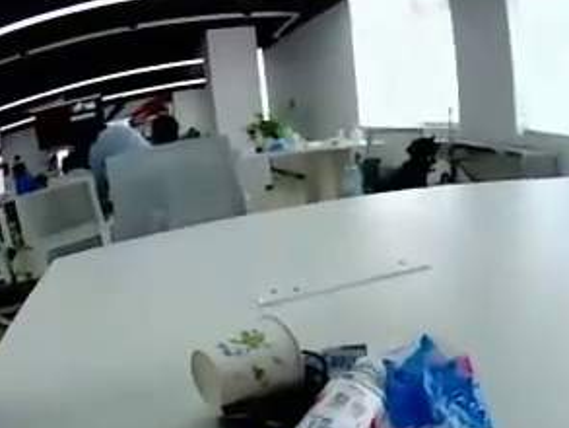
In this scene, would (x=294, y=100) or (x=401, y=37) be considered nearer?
(x=401, y=37)

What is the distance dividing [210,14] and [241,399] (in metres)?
5.586

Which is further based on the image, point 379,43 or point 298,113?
point 298,113

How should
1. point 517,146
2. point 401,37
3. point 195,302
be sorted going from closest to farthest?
point 195,302 < point 517,146 < point 401,37

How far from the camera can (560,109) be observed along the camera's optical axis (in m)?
2.275

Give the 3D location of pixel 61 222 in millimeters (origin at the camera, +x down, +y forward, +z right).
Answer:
(-7, 2340, -1404)

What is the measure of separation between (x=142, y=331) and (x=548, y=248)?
753 millimetres

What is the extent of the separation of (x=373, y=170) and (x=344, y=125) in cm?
237.5

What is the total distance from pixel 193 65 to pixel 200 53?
0.788ft

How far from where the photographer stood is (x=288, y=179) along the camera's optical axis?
18.264 ft

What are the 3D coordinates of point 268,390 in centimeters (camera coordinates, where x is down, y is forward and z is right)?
(14.6, 32.3, -1.3)

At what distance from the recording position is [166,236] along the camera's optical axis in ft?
3.483

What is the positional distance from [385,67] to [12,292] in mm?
3999

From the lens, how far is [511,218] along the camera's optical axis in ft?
3.017

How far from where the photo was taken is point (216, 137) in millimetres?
1407

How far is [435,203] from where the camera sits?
1110mm

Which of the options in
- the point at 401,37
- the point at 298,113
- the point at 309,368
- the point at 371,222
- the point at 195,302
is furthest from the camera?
the point at 298,113

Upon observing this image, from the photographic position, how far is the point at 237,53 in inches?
224.84

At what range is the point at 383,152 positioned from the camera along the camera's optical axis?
308.9cm

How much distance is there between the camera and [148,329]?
540mm

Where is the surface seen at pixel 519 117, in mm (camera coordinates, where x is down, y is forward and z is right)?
(-778, 2581, 1660)

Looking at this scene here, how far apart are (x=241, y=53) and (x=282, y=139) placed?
2.707m
